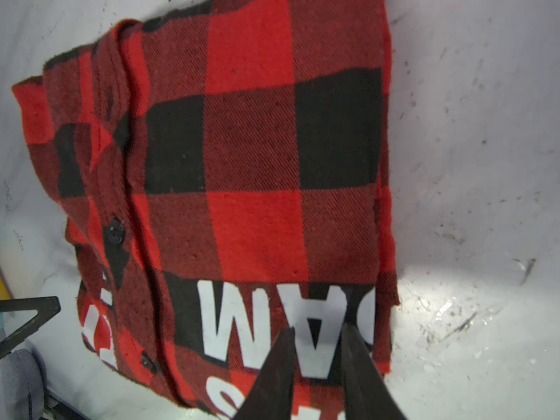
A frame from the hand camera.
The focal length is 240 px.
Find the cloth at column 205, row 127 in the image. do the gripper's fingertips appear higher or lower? lower
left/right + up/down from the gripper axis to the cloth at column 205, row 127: 4.6 centimetres to the left, then 6.9 centimetres up
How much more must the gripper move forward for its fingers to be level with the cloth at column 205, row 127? 4.6 centimetres
